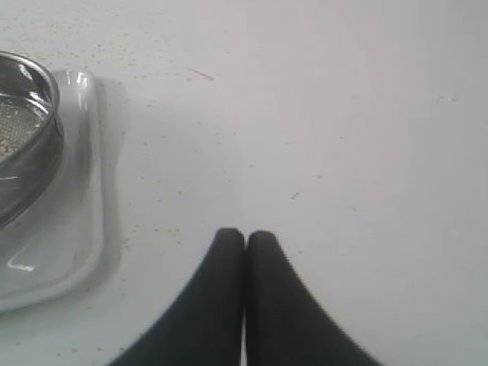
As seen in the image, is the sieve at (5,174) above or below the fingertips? Above.
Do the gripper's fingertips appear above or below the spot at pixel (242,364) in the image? Above.
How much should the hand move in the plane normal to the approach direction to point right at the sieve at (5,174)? 14.3 centimetres to the left, 6.3 centimetres down.
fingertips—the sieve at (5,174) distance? Around 24.6 centimetres.
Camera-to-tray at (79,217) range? Around 34.9 centimetres.
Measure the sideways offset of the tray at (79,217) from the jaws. 10.8 centimetres to the left.
